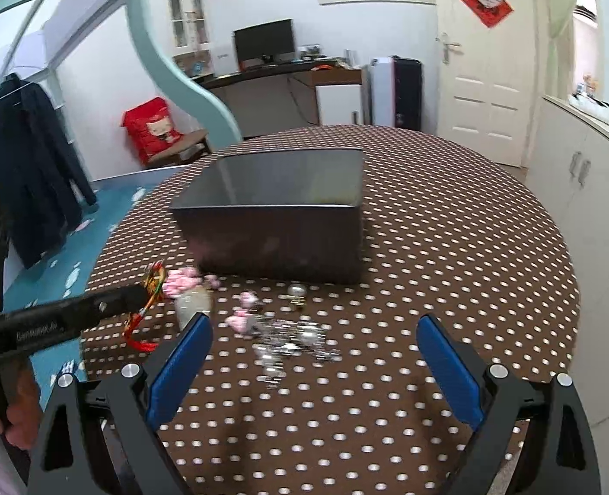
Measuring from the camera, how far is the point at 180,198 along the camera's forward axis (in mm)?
194

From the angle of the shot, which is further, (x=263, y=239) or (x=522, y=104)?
(x=522, y=104)

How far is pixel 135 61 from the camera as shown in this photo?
4.245ft

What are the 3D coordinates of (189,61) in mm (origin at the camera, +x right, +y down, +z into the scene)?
(-956, -1506, 1633)

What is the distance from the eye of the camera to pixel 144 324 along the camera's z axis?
18.9cm

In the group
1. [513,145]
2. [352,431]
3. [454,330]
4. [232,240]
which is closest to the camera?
[352,431]

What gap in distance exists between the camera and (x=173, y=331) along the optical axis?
182 mm

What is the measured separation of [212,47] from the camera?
1770 millimetres

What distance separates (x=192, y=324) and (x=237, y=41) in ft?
7.80

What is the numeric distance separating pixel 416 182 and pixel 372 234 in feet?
0.37

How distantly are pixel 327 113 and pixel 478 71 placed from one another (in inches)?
48.92

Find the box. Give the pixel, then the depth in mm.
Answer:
(279, 220), 169 mm

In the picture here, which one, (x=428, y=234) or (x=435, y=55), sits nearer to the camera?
(x=428, y=234)

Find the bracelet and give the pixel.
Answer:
(154, 297)

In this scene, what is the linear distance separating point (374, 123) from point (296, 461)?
5.931 ft

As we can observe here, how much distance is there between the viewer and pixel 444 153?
0.35 metres

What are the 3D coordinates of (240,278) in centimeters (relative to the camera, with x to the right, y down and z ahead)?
(-5.3, 2.6, 21.7)

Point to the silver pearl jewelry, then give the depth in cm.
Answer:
(290, 341), 16.3 cm

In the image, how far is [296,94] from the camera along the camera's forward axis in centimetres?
201.1

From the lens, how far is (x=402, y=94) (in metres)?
1.39
